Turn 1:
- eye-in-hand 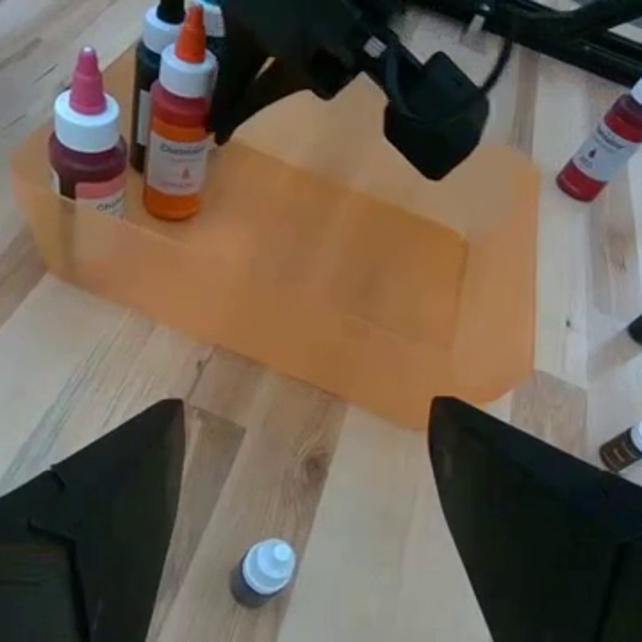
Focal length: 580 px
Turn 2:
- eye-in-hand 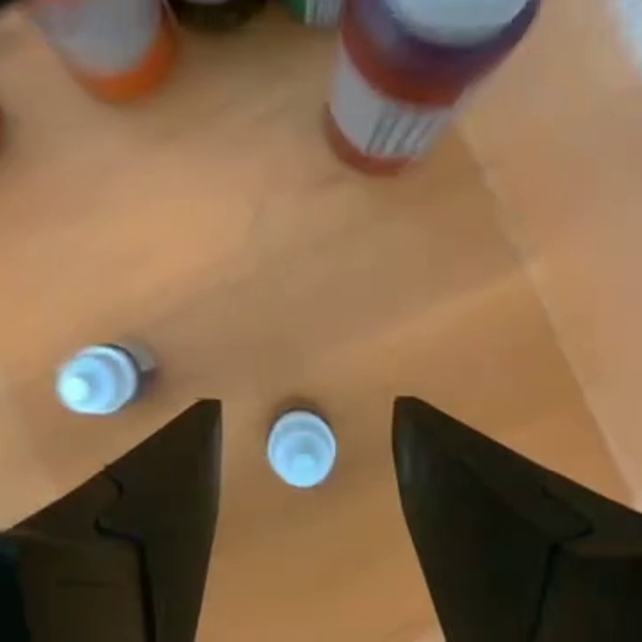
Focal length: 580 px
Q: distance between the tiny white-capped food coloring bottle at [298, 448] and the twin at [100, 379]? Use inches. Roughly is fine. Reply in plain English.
~2 in

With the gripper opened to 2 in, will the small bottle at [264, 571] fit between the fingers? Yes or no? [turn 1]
yes

